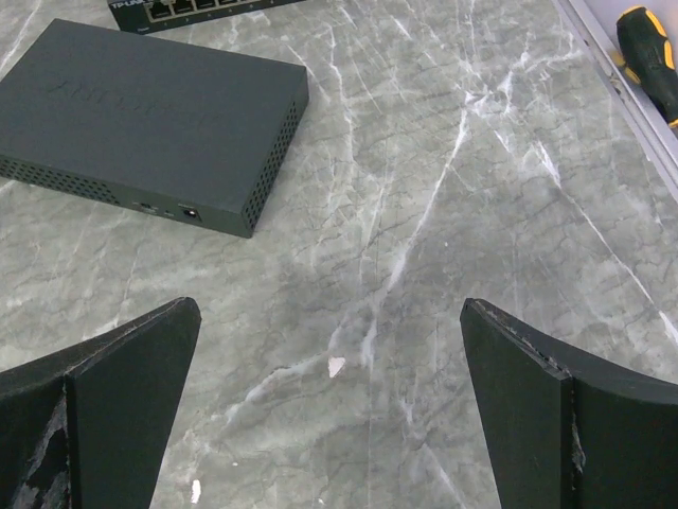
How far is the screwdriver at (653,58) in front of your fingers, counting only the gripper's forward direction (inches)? 8.0
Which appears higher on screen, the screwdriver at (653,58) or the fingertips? the screwdriver at (653,58)
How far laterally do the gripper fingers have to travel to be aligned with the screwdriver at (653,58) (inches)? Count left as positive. -8.0
